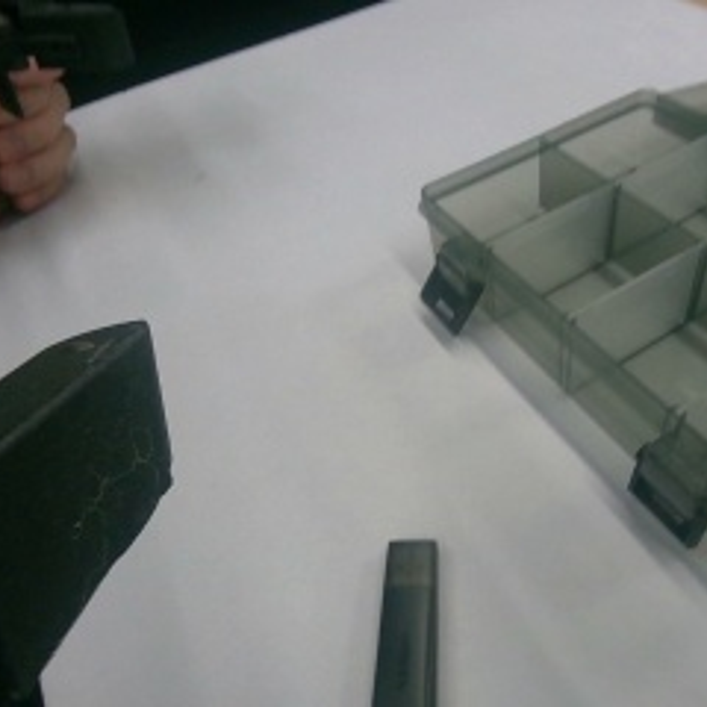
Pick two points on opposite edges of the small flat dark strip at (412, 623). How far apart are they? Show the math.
True size ≈ 1.6 cm
Endpoints: (381, 623), (437, 623)
Size in pixels = 437 - 381 = 56 px
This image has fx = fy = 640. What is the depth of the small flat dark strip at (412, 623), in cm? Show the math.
Depth = focal length * true size / size in pixels = 640 * 1.6 / 56 = 18.3 cm
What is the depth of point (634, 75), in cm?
40.1
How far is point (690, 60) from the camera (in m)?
0.41
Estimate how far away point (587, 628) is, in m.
0.19
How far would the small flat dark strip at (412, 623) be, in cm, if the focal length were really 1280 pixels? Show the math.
Depth = focal length * true size / size in pixels = 1280 * 1.6 / 56 = 36.6 cm
